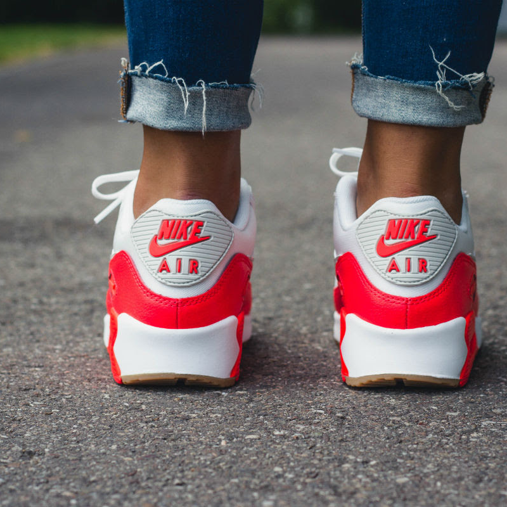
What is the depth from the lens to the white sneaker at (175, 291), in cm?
76.5
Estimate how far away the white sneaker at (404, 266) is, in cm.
77.0
